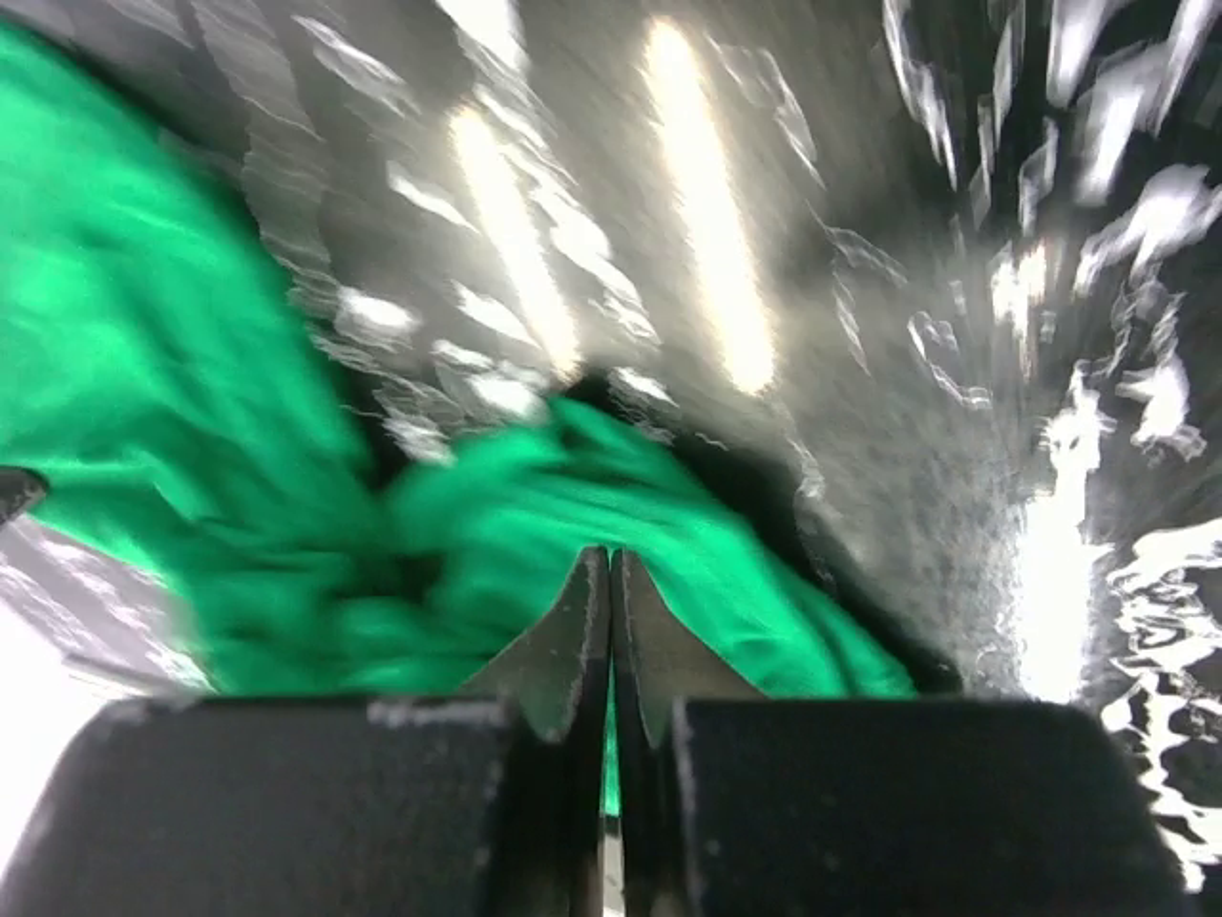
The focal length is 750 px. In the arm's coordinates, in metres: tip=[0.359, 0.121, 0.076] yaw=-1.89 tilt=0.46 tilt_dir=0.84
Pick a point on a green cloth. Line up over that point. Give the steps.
Green cloth: pixel (167, 392)
Spot straight below the gripper: (715, 395)
Error right in the picture: about -0.197 m
Error up in the picture: about -0.038 m
Picture right, in the arm's axes = (cos(yaw), sin(yaw)) = (cos(-1.89), sin(-1.89)) = (-0.314, -0.949)
Picture up, in the arm's axes = (-sin(yaw), cos(yaw)) = (0.949, -0.314)
Move = error right * picture right + error up * picture up = -0.197 * (-0.314, -0.949) + (-0.038) * (0.949, -0.314) = (0.026, 0.199) m
New position = tip + move = (0.359, 0.121) + (0.026, 0.199) = (0.385, 0.320) m
Distance to move = sqrt(0.026^2 + 0.199^2) = 0.201 m
Lined up before the move (within 0.02 m)? 0.201 >= 0.02, so no
